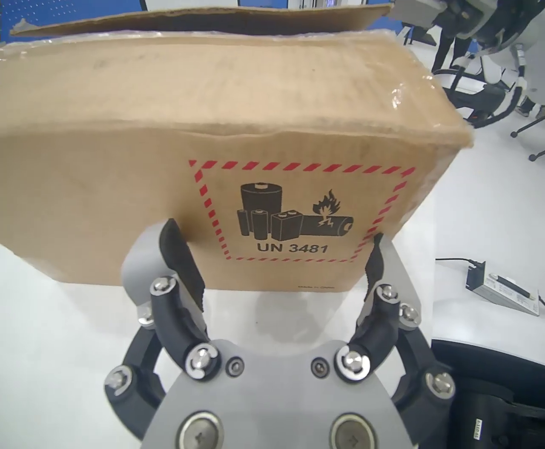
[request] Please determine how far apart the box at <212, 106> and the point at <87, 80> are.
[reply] Approx. 6.4 cm
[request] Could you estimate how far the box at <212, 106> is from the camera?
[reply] Approx. 7.4 cm
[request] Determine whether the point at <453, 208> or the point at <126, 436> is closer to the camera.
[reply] The point at <126, 436>
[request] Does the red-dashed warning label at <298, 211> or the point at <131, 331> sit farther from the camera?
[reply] The point at <131, 331>
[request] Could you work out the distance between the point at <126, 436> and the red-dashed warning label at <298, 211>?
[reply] Approx. 19.8 cm
